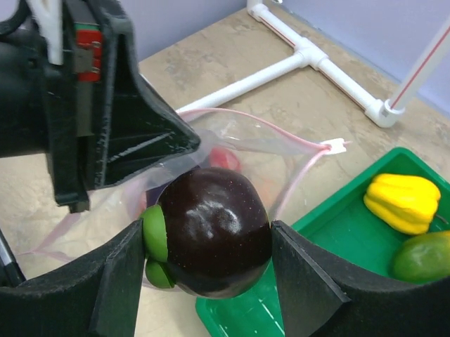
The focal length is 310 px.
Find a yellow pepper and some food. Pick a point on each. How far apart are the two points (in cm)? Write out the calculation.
Yellow pepper: at (401, 198), depth ≈ 39.9 cm
Food: at (434, 254), depth ≈ 37.1 cm
Offset in the image plane ≈ 7.1 cm
Depth offset = 39.9 - 37.1 = 2.8 cm
Distance = √(offset in the image plane² + depth offset²) = √(7.1² + 2.8²) = 7.6 cm
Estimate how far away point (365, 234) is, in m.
0.438
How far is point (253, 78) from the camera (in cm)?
55.5
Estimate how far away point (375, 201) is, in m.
0.428
